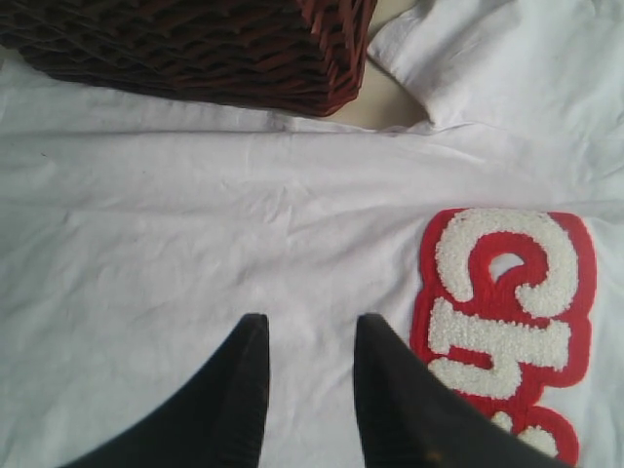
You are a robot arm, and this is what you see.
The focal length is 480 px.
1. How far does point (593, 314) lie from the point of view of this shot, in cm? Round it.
25 centimetres
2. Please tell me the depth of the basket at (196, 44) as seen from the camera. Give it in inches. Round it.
10 inches
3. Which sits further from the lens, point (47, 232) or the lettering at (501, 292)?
point (47, 232)
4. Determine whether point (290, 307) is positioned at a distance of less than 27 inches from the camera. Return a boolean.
true
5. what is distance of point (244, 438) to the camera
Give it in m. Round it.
0.08 metres
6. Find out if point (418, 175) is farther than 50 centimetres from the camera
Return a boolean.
false
